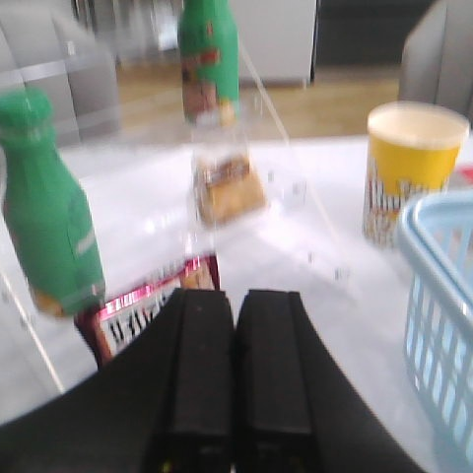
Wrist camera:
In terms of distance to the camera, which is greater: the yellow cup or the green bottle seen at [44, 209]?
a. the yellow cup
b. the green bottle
a
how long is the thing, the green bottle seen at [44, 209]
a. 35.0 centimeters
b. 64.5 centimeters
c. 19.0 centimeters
c
